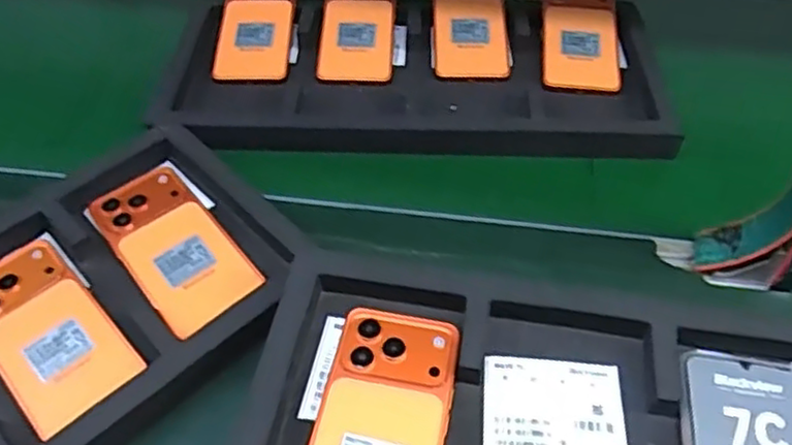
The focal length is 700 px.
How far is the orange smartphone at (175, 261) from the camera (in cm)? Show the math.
Opposite edges: (127, 183), (222, 314)
Physical size parallel to the image plane ≈ 12.5 cm
Size in the image = sqrt((222 - 127)^2 + (314 - 183)^2) = 162 px
Distance = focal length * physical size / size in the image = 700 * 12.5 / 162 = 54.0 cm
